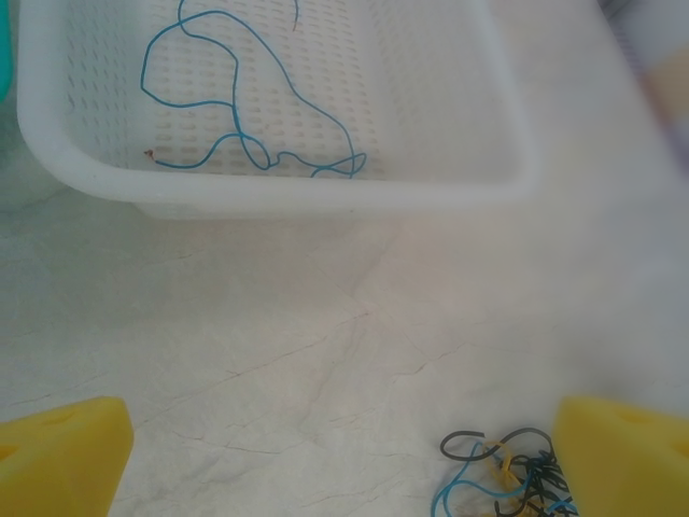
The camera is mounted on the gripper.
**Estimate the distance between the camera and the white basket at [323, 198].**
about 191 mm

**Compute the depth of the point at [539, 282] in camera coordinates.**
about 366 mm

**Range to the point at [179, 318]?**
about 250 mm

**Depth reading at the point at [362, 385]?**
about 276 mm

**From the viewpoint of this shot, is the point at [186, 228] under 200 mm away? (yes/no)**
no

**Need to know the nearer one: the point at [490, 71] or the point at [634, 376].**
the point at [490, 71]

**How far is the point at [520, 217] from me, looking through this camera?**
about 386 mm

